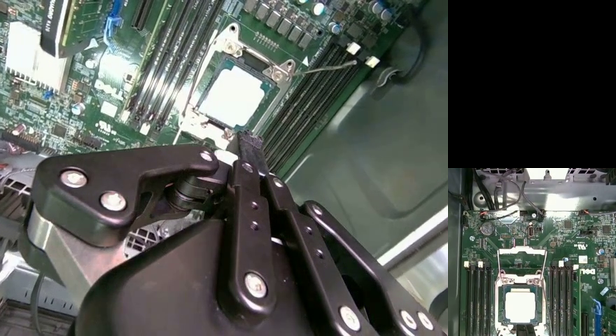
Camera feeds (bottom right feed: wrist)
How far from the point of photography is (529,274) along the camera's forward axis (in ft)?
0.872

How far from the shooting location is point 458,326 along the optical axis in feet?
0.829

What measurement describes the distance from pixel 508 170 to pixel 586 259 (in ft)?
0.594

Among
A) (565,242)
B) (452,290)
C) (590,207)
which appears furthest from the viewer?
(590,207)

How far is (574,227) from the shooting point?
0.279m

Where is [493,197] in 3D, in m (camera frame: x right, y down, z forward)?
(-0.064, -0.090, 0.289)

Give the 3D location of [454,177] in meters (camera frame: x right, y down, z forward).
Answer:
(-0.107, -0.103, 0.235)

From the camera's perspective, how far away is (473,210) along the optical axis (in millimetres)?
281

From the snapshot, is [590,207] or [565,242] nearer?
[565,242]

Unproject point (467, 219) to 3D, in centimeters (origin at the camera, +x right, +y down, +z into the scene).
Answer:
(-10.1, -5.1, 26.6)

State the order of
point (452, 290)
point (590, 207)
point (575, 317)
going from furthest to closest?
point (590, 207) → point (575, 317) → point (452, 290)

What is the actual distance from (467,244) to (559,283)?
0.497 ft

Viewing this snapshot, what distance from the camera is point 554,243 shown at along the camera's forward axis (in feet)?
0.890

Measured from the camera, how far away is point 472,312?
0.825ft

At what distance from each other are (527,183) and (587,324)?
0.235 meters

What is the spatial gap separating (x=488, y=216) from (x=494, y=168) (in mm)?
73

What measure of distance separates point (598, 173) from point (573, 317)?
226 millimetres

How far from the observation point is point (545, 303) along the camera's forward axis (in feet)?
0.860

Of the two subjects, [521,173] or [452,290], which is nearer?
[452,290]

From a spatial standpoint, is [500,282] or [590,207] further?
[590,207]

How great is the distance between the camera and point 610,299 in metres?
0.242

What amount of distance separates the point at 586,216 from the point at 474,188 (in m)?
0.187

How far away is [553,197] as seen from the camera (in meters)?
0.294
